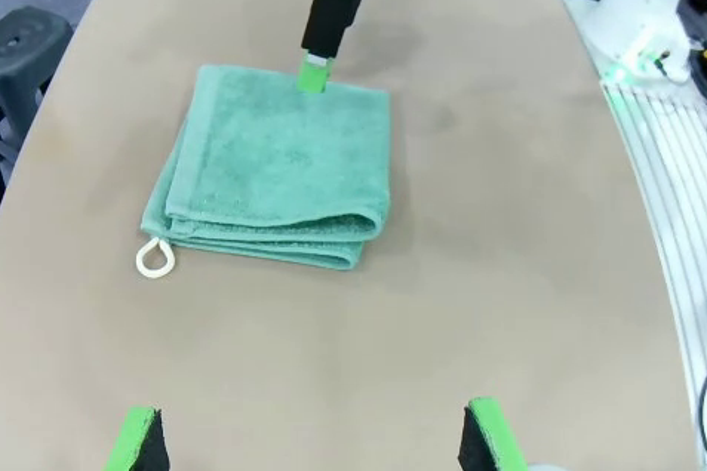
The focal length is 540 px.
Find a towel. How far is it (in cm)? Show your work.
Pixel: (271, 171)
Endpoints: (175, 145), (388, 172)
Size in pixels = sqrt((388 - 175)^2 + (172 - 145)^2) = 215 px
Actual size ≈ 17.6 cm
Depth = focal length * actual size / size in pixels = 540 * 17.6 / 215 = 44.2 cm
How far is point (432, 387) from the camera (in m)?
0.37
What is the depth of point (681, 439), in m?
0.35
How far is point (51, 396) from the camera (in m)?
0.34
